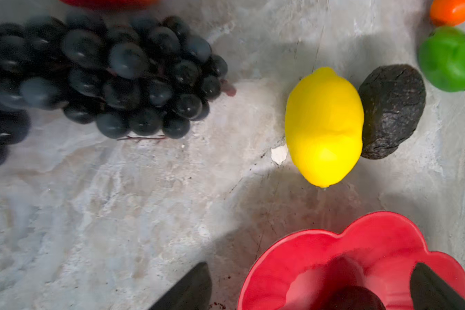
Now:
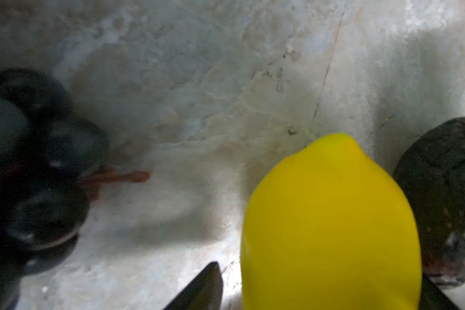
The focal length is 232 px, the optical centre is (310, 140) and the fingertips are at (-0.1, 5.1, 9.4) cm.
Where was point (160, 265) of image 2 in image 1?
[235, 142]
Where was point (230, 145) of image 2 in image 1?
[272, 83]
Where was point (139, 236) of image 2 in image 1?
[227, 124]
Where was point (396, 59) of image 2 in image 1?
[351, 48]
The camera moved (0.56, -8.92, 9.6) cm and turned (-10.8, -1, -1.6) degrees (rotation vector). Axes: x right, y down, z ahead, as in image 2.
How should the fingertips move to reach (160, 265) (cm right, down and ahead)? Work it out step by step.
Match in image 1: (235, 142)
Lens distortion: small
With the camera's turn undone = (235, 142) rotated by (10.8, 1, 1.6) degrees = (239, 96)
Disparity in y = 96 - 265 = -169 px
Pixels from centre = 96 - 140 = -44 px
Depth = (focal length × move down - pixels from centre × move ahead) / disparity = (232 × (-8.92) - (-44) × 9.6) / (-169) = (-2069.44 - (-422.4)) / (-169) = -1647.04 / (-169) = 9.7 cm
Right of the camera ≈ -6.3 cm
Down from the camera ≈ 4.9 cm
Offset = (right, down, depth) - fingertips = (-6.3, 4.9, 9.7) - (-0.1, 5.1, 9.4) = (-6.2, -0.2, 0.3) cm
Between the fingers? no
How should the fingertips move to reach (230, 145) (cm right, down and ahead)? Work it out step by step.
Match in image 1: (272, 83)
Lens distortion: small
With the camera's turn undone = (272, 83) rotated by (10.8, 1, 1.6) degrees = (276, 33)
Disparity in y = 33 - 145 = -112 px
Pixels from centre = 33 - 140 = -107 px
Depth = (focal length × move down - pixels from centre × move ahead) / disparity = (232 × (-8.92) - (-107) × 9.6) / (-112) = (-2069.44 - (-1027.2)) / (-112) = -1042.24 / (-112) = 9.3 cm
Right of the camera = (x - centre x) × depth / focal length = (230 - 310) × 9.3 / 232 = -3.2 cm
Down from the camera = (y - centre y) × depth / focal length = (145 - 140) × 9.3 / 232 = 0.2 cm
Offset = (right, down, depth) - fingertips = (-3.2, 0.2, 9.3) - (-0.1, 5.1, 9.4) = (-3.1, -4.9, -0.1) cm
Between the fingers? no
